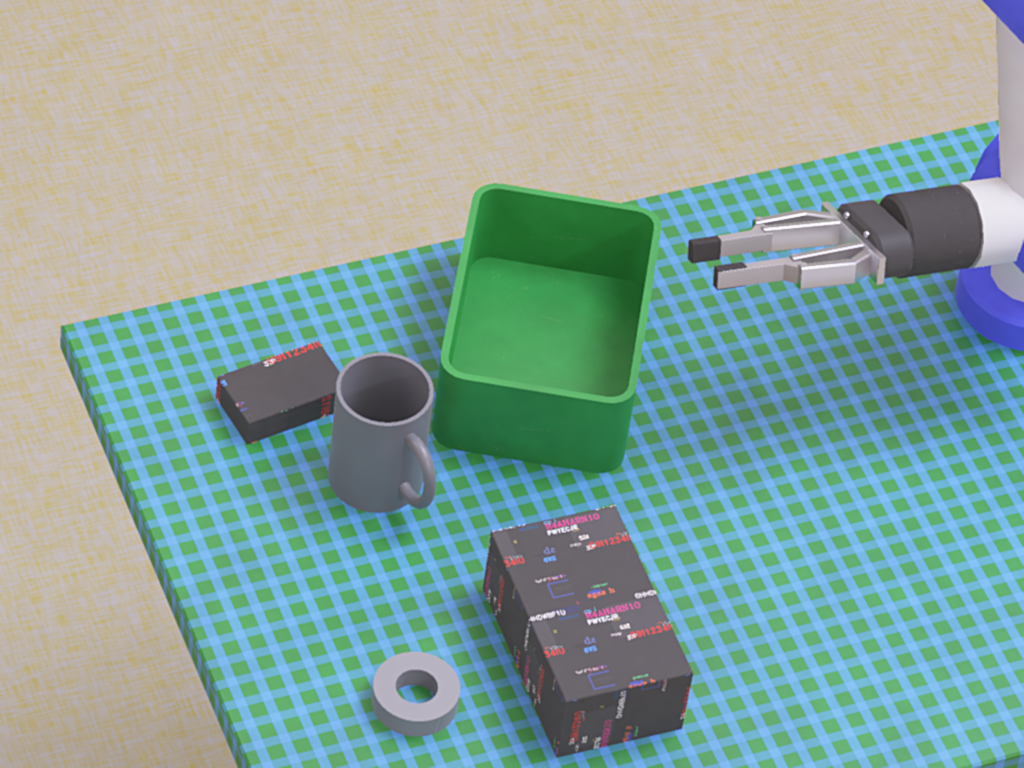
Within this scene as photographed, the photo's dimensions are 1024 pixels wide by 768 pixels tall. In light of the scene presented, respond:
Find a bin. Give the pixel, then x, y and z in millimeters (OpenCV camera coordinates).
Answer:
[546, 328], at (28, -45, 3571)

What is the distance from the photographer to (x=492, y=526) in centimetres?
343.3

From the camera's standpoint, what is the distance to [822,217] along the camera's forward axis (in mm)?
3397

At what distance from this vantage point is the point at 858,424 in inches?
139.30

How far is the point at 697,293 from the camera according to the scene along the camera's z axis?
3616 mm

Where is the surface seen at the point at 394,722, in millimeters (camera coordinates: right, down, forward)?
(-87, 250, 3285)

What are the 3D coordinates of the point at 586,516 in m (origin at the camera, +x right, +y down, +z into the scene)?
(0.056, 0.100, 3.357)

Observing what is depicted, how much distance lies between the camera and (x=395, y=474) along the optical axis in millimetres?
3400

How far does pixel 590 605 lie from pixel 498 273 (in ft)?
1.32

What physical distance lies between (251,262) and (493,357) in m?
0.98

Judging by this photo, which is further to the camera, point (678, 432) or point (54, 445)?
point (54, 445)

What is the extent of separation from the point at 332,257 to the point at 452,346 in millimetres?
1027

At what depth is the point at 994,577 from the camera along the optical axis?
135.67 inches

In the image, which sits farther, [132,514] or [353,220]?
[353,220]

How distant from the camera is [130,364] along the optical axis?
3.51 meters

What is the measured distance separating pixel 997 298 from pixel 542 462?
0.41 metres

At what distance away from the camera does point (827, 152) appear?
15.315 feet
